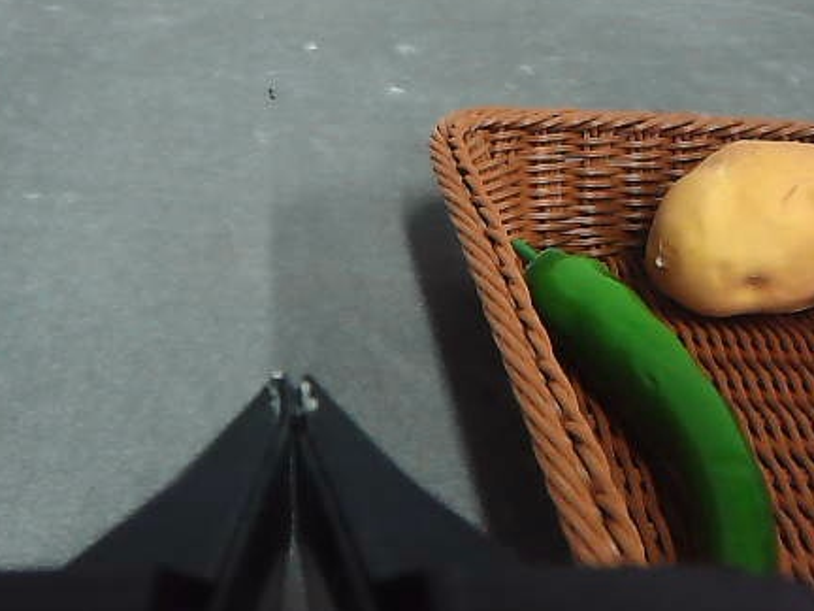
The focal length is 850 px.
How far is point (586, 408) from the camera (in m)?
0.28
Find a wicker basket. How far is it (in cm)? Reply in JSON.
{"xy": [573, 181], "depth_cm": 36.2}
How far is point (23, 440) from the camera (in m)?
0.27
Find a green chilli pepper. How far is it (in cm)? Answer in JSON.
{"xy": [632, 363], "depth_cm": 26.4}
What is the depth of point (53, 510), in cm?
25.3
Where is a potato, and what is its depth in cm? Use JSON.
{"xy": [771, 225], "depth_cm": 29.4}
